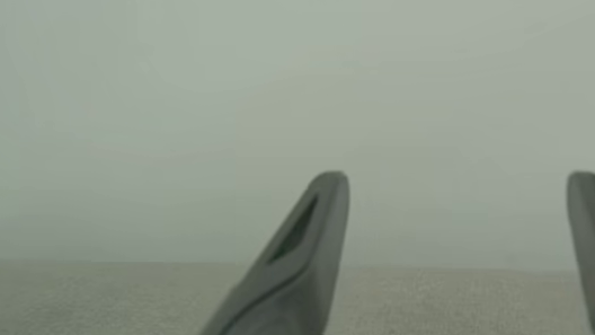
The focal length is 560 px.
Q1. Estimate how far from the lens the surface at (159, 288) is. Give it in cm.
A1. 52.0 cm

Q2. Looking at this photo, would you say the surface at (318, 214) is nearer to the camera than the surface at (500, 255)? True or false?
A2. True

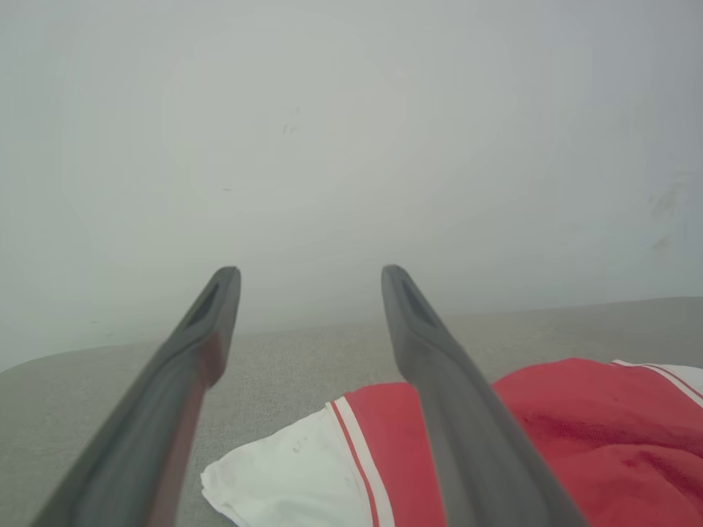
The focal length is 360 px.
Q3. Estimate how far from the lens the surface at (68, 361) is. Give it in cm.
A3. 41.8 cm

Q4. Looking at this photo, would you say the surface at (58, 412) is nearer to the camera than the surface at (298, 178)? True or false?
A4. True

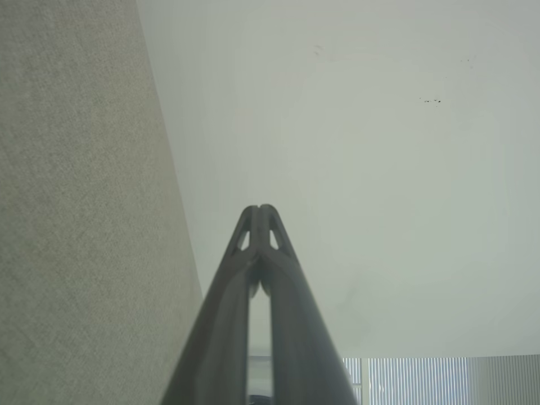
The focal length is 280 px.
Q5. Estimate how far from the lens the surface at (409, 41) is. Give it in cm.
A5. 48.9 cm

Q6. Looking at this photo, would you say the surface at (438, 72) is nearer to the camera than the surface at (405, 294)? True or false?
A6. True

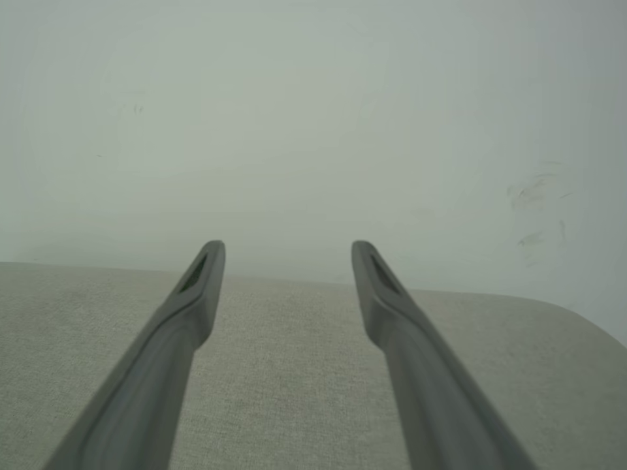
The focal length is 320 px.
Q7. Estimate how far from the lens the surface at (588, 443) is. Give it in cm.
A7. 25.8 cm

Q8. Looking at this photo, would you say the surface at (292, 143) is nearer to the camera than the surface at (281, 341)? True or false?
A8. False

